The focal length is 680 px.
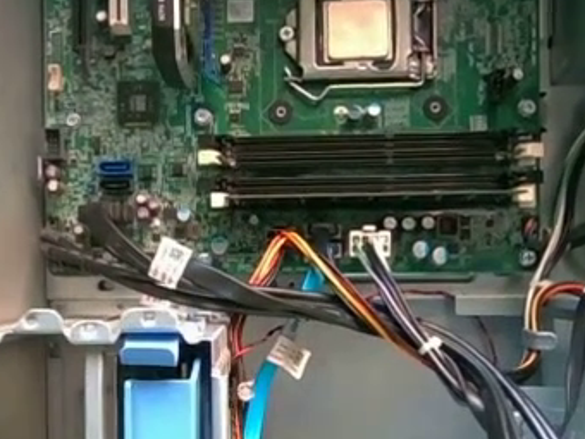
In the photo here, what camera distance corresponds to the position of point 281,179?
332mm

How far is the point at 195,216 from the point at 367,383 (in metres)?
0.124

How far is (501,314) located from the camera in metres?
0.346

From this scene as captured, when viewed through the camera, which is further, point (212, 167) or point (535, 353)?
point (212, 167)

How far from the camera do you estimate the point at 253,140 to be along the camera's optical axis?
13.26 inches

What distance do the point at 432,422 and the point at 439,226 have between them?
103 millimetres

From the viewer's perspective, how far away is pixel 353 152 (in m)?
0.337

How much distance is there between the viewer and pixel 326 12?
0.347 m

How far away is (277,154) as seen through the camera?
0.335 metres

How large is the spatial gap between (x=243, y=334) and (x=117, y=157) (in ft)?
0.371

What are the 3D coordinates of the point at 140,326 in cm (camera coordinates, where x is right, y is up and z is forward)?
(-4.5, -3.1, 19.4)

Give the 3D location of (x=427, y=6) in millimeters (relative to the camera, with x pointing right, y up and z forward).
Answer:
(64, 102, 351)

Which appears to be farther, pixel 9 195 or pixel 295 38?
pixel 295 38

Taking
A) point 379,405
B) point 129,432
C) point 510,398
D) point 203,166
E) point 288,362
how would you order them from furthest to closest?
point 379,405
point 203,166
point 288,362
point 510,398
point 129,432

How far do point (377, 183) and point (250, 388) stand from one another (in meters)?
0.117

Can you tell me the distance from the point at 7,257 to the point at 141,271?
62 millimetres

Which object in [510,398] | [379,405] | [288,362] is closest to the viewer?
[510,398]

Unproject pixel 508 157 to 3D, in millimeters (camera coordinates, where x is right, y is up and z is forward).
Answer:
(98, 28, 334)

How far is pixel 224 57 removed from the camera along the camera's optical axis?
0.336m

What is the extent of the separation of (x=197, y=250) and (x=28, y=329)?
0.482 feet

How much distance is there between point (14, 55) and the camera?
0.995ft

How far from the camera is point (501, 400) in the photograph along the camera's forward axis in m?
0.264
